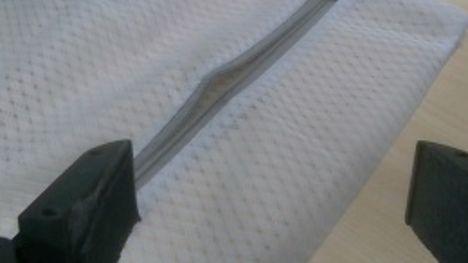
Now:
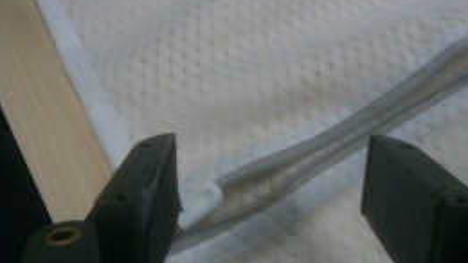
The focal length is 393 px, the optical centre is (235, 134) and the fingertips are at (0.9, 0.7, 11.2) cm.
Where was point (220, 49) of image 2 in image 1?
[11, 127]
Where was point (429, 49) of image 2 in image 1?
[189, 85]
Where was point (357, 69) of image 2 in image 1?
[133, 115]
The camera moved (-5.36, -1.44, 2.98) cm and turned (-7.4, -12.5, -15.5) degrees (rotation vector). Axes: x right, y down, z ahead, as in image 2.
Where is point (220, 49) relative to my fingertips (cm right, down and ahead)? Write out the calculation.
Match in image 1: (11, 127)
Lens distortion: small
Without the rotation = (11, 127) rotated by (7.4, 12.5, 15.5) degrees = (125, 35)
Shift in x = 125 - 220 = -95 px
Pixels from centre = 125 - 235 = -110 px
Depth = (focal length * move right - pixels from centre * move ahead) / shift = (393 * (-5.36) - (-110) * 2.98) / (-95) = (-2106.48 - (-327.8)) / (-95) = -1778.68 / (-95) = 18.7 cm
Right of the camera = (x - centre x) * depth / focal length = (220 - 235) * 18.7 / 393 = -0.7 cm
Down from the camera = (y - centre y) * depth / focal length = (49 - 134) * 18.7 / 393 = -4.0 cm
Offset = (right, down, depth) - fingertips = (-0.7, -4.0, 18.7) - (0.9, 0.7, 11.2) = (-1.6, -4.7, 7.5) cm
Between the fingers? no
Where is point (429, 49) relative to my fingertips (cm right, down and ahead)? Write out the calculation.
Match in image 1: (189, 85)
Lens distortion: small
Without the rotation = (189, 85) rotated by (7.4, 12.5, 15.5) degrees = (296, 33)
Shift in x = 296 - 429 = -133 px
Pixels from centre = 296 - 235 = 61 px
Depth = (focal length * move right - pixels from centre * move ahead) / shift = (393 * (-5.36) - 61 * 2.98) / (-133) = (-2106.48 - 181.78) / (-133) = -2288.26 / (-133) = 17.2 cm
Right of the camera = (x - centre x) * depth / focal length = (429 - 235) * 17.2 / 393 = 8.5 cm
Down from the camera = (y - centre y) * depth / focal length = (49 - 134) * 17.2 / 393 = -3.7 cm
Offset = (right, down, depth) - fingertips = (8.5, -3.7, 17.2) - (0.9, 0.7, 11.2) = (7.6, -4.4, 6.0) cm
Between the fingers? no
